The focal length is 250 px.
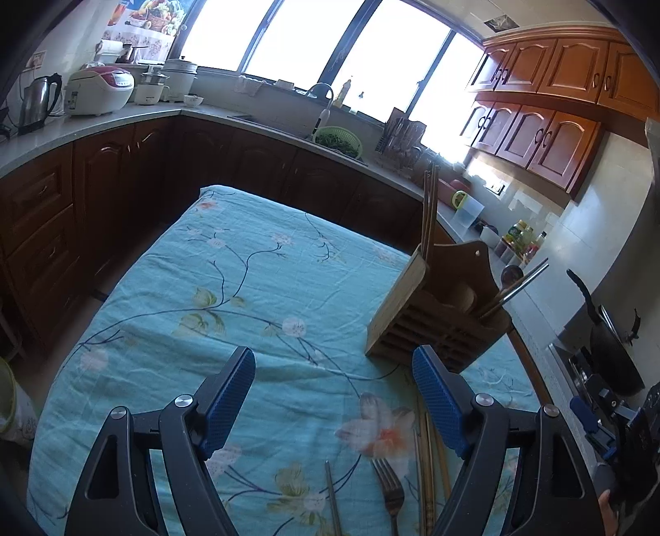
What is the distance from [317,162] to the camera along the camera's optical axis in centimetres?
115.1

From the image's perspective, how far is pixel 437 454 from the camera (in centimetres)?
22.7

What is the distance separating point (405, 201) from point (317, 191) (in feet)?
1.56

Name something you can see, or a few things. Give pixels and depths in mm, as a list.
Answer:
- table (256,264): 352 mm
- metal chopstick (332,499): 157 mm

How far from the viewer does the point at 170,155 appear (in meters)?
1.04

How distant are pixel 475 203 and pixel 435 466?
125.7 centimetres

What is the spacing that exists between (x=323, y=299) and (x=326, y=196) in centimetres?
102.1

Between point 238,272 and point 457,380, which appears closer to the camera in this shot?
point 457,380

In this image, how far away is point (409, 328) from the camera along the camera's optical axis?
0.28 metres

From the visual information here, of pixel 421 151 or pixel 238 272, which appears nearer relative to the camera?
pixel 238 272

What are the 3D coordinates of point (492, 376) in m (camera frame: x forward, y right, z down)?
(0.384, 0.296, 0.176)

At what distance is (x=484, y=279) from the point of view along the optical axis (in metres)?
0.29

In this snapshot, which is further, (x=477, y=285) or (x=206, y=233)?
(x=206, y=233)

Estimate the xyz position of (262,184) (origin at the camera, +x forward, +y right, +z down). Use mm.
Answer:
(1201, -370, -502)

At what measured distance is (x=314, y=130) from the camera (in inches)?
56.06

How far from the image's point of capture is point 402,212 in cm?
132.2

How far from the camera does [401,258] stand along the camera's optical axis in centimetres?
57.9

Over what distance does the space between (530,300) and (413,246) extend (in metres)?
0.64
